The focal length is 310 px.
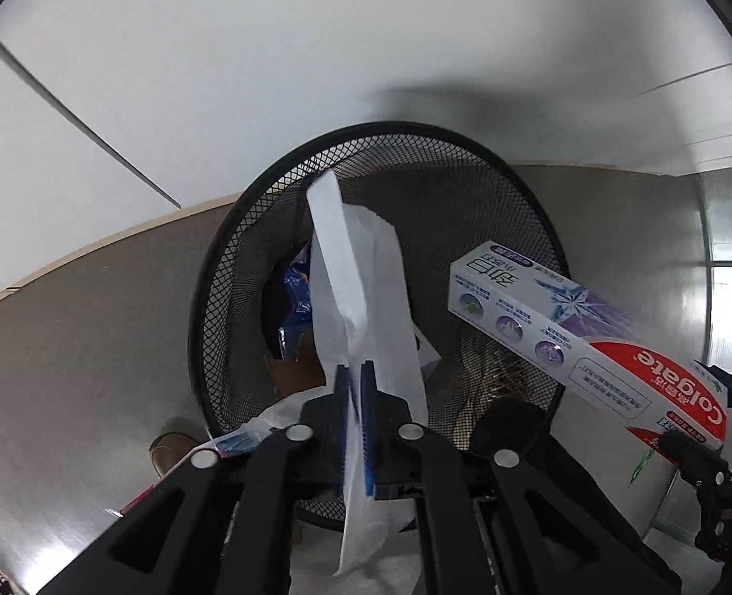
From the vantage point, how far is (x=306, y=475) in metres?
0.067

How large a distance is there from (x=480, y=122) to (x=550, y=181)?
0.341 m

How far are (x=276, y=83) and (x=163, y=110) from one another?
58 millimetres

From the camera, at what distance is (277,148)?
198 millimetres

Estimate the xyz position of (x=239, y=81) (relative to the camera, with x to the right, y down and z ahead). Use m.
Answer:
(-0.057, -0.099, 0.107)

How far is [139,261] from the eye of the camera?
32.3 centimetres

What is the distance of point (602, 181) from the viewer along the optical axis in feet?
1.693

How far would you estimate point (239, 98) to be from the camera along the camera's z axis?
4.75 inches

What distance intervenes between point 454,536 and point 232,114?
0.192 metres

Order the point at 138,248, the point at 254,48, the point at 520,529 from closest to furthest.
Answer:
the point at 520,529 → the point at 254,48 → the point at 138,248

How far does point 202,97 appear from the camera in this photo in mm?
107

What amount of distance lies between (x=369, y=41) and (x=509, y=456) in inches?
6.40

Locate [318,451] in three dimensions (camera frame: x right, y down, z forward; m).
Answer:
(-0.013, 0.042, 0.075)

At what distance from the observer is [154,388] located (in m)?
0.340

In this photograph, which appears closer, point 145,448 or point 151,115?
point 151,115

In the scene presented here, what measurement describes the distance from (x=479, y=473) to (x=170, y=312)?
0.400 metres

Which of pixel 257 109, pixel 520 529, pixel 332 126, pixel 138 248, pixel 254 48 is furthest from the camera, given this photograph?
pixel 138 248

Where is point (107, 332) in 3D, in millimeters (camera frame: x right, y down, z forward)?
(-360, 50, 314)

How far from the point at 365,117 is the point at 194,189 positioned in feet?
0.495

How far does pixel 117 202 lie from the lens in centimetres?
17.5

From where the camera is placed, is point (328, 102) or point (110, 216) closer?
point (328, 102)

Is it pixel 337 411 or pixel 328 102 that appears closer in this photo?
pixel 337 411

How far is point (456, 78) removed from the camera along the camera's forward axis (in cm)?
14.5
